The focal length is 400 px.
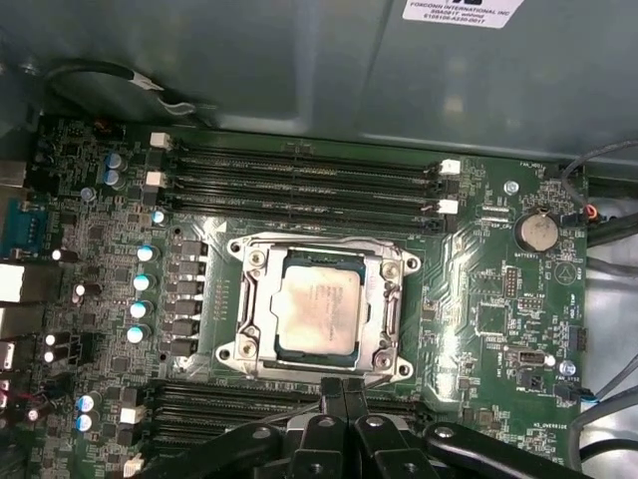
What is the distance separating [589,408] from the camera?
187 mm

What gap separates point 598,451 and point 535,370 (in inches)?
2.20

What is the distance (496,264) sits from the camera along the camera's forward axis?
8.37 inches

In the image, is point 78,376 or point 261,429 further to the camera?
point 78,376

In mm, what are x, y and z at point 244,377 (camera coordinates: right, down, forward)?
(-37, 69, 204)

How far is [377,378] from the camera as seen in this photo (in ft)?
0.669

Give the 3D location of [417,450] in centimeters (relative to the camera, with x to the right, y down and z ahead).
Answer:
(2.3, 4.8, 9.1)

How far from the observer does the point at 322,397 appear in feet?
0.463

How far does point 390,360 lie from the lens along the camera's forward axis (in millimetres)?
200

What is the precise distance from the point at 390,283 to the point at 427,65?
0.351 ft

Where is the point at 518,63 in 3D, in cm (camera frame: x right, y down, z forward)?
(6.8, -6.1, 13.2)

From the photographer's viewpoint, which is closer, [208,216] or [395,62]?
[395,62]

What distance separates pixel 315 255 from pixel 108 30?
0.130m

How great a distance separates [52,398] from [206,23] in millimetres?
182

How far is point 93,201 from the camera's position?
0.688 feet

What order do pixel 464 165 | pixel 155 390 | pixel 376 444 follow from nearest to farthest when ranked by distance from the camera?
pixel 376 444 → pixel 155 390 → pixel 464 165

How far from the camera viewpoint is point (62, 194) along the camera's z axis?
0.688 ft

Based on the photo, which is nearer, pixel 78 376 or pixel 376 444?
pixel 376 444

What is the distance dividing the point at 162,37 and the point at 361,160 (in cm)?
11.1

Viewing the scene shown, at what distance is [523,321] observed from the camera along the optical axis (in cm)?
21.1

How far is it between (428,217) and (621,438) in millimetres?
164

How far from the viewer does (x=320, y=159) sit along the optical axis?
0.694ft

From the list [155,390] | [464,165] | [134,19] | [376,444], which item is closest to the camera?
[376,444]
